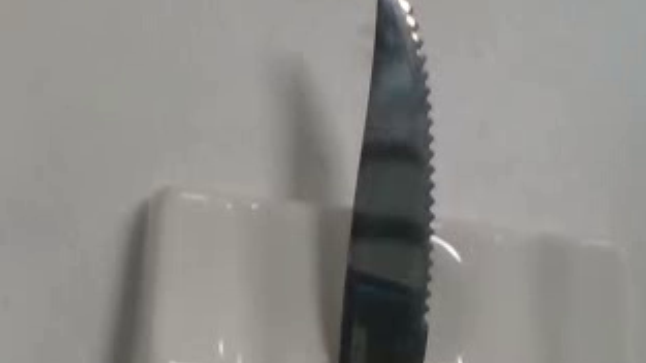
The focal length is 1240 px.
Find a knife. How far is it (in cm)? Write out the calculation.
Pixel: (386, 291)
Edge pixels: (339, 347), (423, 354)
Size in pixels = √((423 - 339)² + (354 - 347)²) = 84 px
Actual size ≈ 1.6 cm
Distance from the camera = focal length · actual size / size in pixels = 1240 · 1.6 / 84 = 23.6 cm
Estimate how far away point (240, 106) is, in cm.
26.1
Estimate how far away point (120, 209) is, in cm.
25.4
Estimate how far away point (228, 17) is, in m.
0.264
